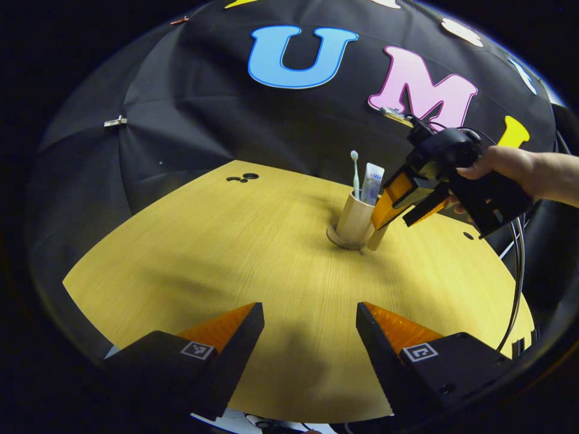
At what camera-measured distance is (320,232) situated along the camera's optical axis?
0.388 meters

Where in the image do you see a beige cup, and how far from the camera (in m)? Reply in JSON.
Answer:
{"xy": [354, 219], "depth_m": 0.338}

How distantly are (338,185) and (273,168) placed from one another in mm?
240

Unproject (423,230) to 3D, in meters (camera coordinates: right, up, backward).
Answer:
(0.389, -0.043, -0.468)

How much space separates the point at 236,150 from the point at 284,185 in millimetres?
259

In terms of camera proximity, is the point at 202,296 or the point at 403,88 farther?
the point at 403,88

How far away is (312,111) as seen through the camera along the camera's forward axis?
0.498 metres

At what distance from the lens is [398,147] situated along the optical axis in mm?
510

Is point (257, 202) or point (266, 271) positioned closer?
point (266, 271)

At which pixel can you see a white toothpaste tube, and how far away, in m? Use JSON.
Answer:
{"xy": [371, 183], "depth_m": 0.323}

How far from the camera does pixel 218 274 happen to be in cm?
25.4

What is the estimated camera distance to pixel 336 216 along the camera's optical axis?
45.8 cm

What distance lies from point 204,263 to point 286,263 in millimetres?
129

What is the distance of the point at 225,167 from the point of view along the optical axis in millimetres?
620

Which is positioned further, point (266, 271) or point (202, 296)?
point (266, 271)

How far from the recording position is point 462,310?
8.31 inches

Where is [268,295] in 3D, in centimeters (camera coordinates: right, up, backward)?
(-3.1, -11.8, -23.9)

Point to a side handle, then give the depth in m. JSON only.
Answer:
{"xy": [377, 236], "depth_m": 0.326}

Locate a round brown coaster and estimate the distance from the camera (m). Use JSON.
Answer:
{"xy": [341, 243], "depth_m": 0.359}

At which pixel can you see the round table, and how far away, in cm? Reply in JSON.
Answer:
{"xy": [216, 253], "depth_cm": 28.9}

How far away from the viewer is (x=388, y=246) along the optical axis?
14.78 inches

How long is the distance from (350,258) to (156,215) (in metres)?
0.397
